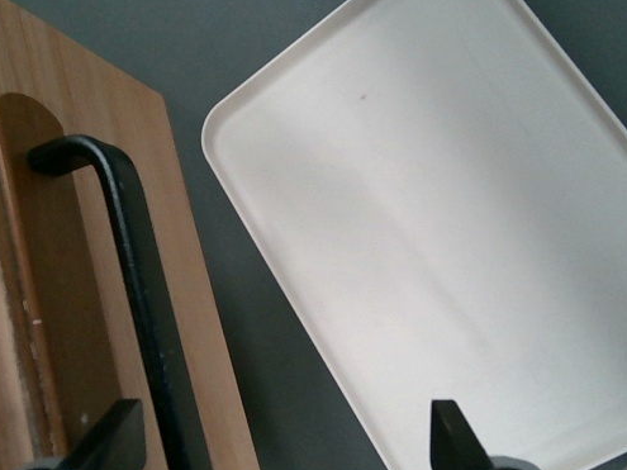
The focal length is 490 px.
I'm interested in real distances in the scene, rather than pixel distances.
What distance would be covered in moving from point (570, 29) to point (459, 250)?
7.03 inches

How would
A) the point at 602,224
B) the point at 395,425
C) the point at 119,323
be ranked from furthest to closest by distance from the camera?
the point at 395,425 → the point at 602,224 → the point at 119,323

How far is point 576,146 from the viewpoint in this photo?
34.7 centimetres

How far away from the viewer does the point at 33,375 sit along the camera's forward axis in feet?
0.443

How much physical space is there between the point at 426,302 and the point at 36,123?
0.288 metres

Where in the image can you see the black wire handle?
[143, 317]

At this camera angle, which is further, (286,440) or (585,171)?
(286,440)

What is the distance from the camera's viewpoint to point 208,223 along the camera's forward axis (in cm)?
42.7

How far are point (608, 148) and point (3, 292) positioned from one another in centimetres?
36.7

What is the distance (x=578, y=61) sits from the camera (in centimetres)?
35.1

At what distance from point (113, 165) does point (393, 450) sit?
12.39 inches

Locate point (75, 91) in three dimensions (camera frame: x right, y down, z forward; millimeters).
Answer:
(-96, -58, 197)

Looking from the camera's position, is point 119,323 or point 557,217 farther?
point 557,217

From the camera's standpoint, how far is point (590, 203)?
343 millimetres

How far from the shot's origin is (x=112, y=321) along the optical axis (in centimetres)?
16.9

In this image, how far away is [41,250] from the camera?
0.484 feet

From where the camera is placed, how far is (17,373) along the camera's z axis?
0.132 meters

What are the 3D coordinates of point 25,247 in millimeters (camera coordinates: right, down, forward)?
(-85, 4, 143)
